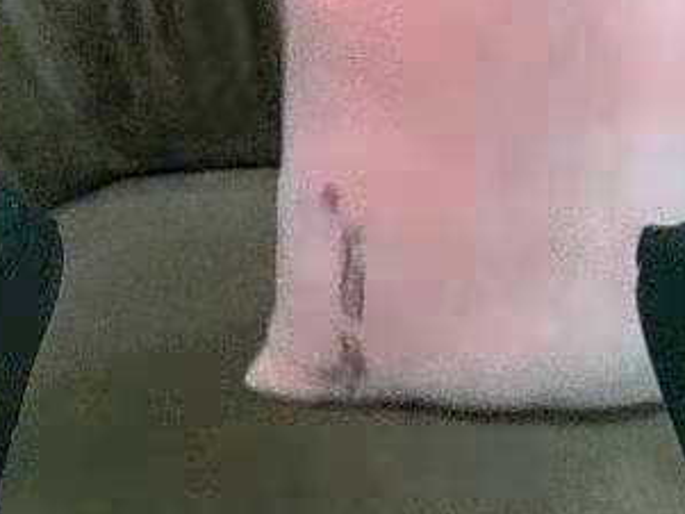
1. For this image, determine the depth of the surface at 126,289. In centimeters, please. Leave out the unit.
64.8
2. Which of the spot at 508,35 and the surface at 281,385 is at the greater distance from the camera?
surface at 281,385
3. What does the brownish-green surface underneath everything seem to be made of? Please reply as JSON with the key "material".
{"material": "fabric"}
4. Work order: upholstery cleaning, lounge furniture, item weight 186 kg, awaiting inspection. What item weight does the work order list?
The work order lists an item weight of 186 kg.
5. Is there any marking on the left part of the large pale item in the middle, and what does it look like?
Yes, there is a dark, smudgy vertical streak with a small separate spot above it.
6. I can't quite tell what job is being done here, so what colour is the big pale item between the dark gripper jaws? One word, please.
Pink
